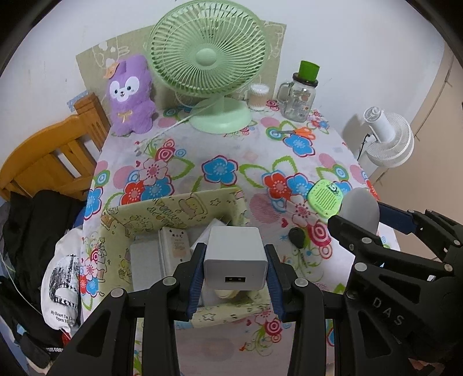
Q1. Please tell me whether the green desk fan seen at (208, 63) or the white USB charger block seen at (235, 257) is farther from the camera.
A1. the green desk fan

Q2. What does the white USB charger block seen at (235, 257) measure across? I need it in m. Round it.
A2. roughly 0.04 meters

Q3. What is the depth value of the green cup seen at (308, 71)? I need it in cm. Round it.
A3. roughly 33 centimeters

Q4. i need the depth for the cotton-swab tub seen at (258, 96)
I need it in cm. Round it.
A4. roughly 44 centimeters

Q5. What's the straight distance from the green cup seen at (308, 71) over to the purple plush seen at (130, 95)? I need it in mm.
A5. roughly 455 millimeters

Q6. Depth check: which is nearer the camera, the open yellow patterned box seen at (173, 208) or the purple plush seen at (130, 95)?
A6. the open yellow patterned box

